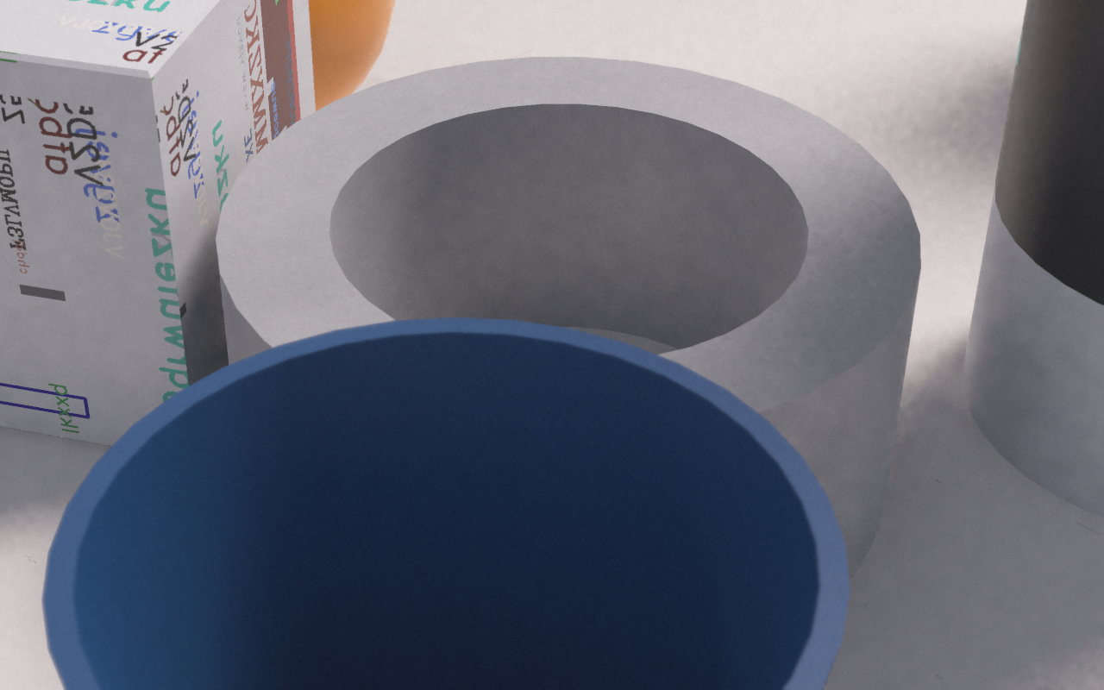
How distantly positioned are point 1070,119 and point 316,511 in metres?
0.136

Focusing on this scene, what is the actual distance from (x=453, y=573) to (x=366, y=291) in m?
0.099

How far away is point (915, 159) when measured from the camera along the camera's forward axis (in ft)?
1.367

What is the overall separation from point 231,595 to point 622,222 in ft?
0.461

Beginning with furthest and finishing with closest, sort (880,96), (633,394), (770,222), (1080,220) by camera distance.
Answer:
(880,96) → (770,222) → (1080,220) → (633,394)

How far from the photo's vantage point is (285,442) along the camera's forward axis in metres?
0.227

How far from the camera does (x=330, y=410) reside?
22.9 cm

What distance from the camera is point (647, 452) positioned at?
8.94 inches

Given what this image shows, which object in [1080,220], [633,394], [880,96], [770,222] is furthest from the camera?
[880,96]

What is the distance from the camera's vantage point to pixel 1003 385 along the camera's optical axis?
32.9 centimetres

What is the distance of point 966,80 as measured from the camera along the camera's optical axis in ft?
1.463

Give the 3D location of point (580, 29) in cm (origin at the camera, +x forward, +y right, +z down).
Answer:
(46.4, 0.7, -7.6)

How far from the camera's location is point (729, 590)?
22.1 cm

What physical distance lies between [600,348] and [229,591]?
0.053 meters

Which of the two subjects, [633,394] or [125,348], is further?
[125,348]

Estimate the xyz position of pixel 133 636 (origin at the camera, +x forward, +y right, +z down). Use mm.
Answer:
(209, -46, 32)

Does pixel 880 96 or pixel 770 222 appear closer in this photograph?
pixel 770 222

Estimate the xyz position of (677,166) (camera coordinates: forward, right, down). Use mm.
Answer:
(337, 22, -31)

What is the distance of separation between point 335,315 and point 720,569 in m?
0.085

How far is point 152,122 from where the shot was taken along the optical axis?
29.0cm

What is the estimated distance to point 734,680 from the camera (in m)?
0.221

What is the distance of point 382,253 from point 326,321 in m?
0.053
